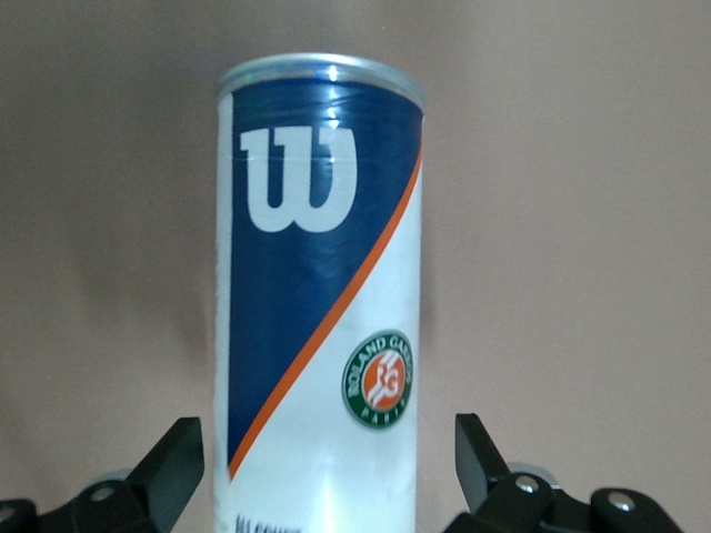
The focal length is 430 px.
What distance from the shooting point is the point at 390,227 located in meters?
0.124

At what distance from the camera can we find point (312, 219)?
0.117 meters

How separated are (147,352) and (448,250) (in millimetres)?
148

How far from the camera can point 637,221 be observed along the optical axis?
22.6cm

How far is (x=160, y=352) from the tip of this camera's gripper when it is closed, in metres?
0.086

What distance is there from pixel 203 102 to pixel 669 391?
27.9cm

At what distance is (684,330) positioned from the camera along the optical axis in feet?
0.756

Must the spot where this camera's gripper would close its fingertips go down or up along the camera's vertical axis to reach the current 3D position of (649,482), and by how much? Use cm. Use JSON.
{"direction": "down", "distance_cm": 5.5}

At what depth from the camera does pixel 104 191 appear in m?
0.189

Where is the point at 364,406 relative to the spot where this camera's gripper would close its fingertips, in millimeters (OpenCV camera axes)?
(13, -20, -42)

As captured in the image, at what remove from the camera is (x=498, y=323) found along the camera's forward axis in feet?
0.705

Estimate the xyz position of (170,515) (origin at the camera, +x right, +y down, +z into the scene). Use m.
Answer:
(-0.055, 0.072, 0.124)

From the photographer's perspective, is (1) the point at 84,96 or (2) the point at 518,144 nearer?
(1) the point at 84,96

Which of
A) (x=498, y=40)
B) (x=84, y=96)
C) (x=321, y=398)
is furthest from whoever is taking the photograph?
(x=498, y=40)

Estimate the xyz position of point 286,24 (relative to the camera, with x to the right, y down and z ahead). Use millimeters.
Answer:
(-34, -114, 200)

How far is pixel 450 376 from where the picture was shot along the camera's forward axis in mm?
211

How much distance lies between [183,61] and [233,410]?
0.518 ft

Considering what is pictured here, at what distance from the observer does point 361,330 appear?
0.121 metres

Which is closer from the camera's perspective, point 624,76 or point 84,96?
point 84,96

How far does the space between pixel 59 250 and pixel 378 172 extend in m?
0.152

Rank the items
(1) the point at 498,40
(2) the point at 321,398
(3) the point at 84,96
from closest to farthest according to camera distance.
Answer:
(2) the point at 321,398, (3) the point at 84,96, (1) the point at 498,40

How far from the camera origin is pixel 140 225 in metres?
0.191

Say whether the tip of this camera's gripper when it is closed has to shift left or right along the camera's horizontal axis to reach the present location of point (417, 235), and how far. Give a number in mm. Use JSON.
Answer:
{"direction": "right", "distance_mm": 29}

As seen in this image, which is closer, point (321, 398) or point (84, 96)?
point (321, 398)

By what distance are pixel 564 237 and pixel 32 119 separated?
25.4 cm

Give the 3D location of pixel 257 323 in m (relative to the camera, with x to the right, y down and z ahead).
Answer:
(-0.028, 0.015, 0.120)

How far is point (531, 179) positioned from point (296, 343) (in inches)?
6.25
